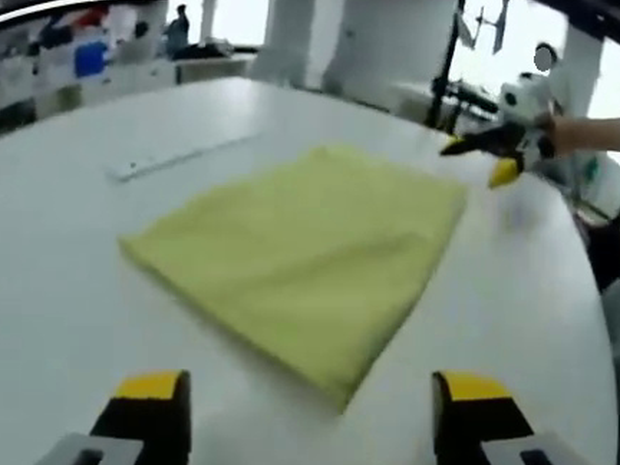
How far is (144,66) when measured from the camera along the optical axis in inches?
70.26

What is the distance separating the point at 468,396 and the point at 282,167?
0.34 m

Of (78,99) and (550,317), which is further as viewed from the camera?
(78,99)

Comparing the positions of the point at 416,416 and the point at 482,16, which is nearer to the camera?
the point at 416,416

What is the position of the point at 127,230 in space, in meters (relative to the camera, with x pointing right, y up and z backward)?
(-0.164, 0.004, -0.239)

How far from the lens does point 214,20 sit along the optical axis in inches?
174.99

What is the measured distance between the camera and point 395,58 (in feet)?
12.71

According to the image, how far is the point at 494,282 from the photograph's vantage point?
0.822 feet

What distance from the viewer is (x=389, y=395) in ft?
0.49

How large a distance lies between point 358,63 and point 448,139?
165.92 inches

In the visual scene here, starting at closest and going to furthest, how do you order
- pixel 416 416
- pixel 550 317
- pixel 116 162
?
1. pixel 416 416
2. pixel 550 317
3. pixel 116 162

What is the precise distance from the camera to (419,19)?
3.43 m

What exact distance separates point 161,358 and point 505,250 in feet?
1.16

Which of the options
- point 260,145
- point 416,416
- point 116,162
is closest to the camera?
point 416,416

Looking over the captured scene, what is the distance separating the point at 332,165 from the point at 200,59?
249.0 cm

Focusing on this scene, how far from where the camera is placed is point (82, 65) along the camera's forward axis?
4.853 feet

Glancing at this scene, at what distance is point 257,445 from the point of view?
120 mm

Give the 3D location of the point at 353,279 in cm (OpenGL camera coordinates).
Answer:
(3.3, -3.4, -22.3)

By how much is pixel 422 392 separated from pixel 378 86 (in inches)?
186.55

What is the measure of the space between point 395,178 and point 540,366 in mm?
288

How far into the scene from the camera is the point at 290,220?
0.912 feet

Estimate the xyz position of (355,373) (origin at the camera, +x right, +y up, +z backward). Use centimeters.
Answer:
(2.6, -8.0, -15.8)
